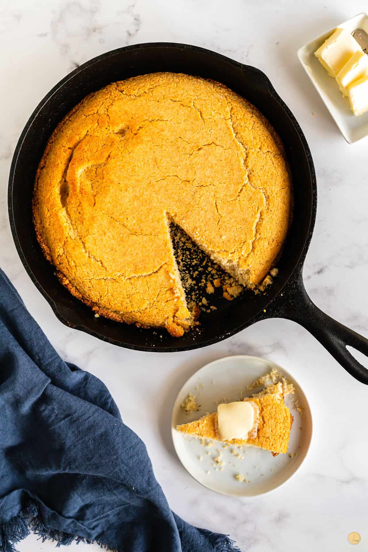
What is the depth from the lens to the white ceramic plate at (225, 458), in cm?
81.0
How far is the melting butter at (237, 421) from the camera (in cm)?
78.7
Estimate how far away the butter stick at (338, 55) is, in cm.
76.1
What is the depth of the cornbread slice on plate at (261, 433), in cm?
79.3
